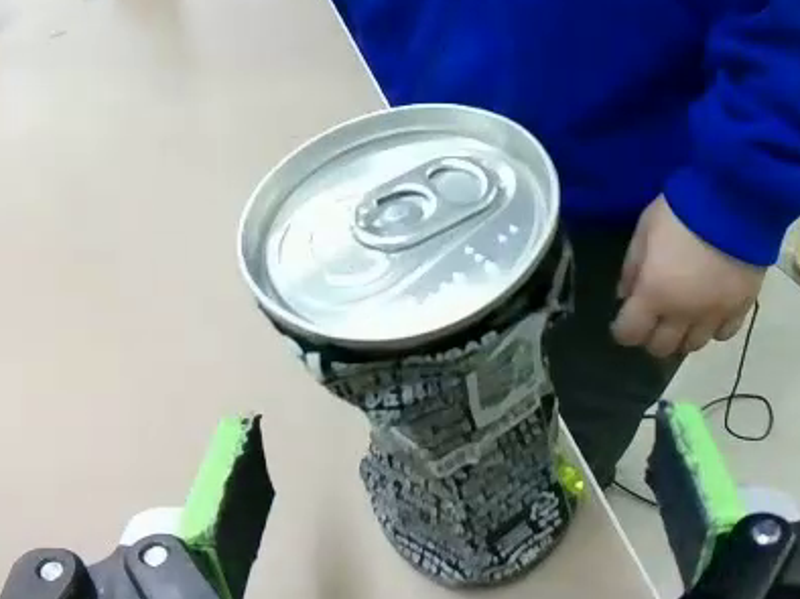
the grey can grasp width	0.04 m.
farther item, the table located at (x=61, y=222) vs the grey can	The table.
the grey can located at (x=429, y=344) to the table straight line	0.27 m.
